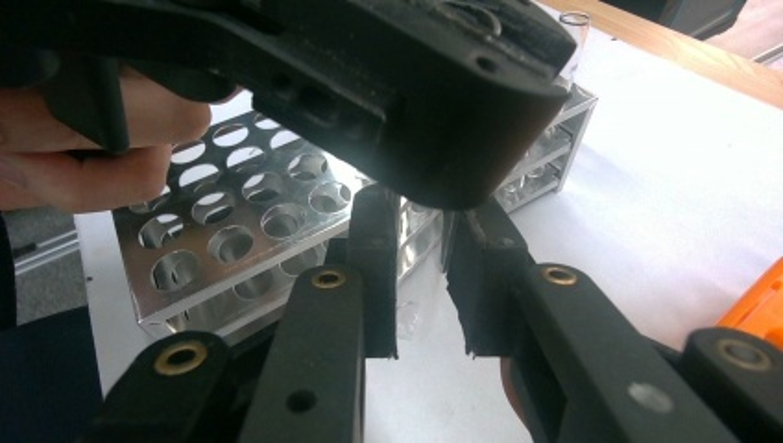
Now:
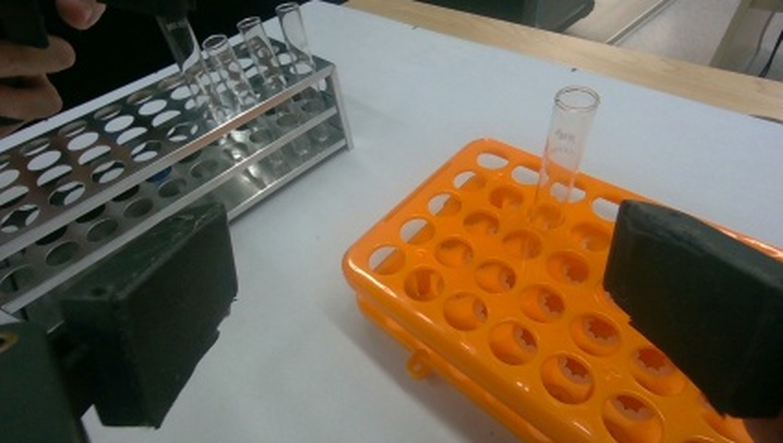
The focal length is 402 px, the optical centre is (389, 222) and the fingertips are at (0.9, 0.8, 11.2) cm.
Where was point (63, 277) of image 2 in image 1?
[271, 307]
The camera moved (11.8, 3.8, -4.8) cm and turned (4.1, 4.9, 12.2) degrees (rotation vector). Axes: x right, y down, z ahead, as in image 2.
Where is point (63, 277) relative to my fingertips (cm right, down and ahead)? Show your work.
Same point in image 1: (271, 307)
Lens distortion: small
With the camera's turn undone = (271, 307) rotated by (-4.1, -4.9, -12.2) degrees = (255, 368)
Parallax in x = 255 - 63 = 192 px
Pixels from centre = 255 - 389 = -134 px
Depth = (focal length * move right - pixels from centre * move ahead) / parallax = (402 * 11.8 - (-134) * (-4.8)) / 192 = (4743.6 - 643.2) / 192 = 4100.4 / 192 = 21.4 cm
Right of the camera ≈ -17.6 cm
Down from the camera ≈ 3.0 cm
From the fingertips = (right, down, depth) - fingertips = (-17.6, 3.0, 21.4) - (0.9, 0.8, 11.2) = (-18.5, 2.2, 10.2) cm
Between the fingers? no
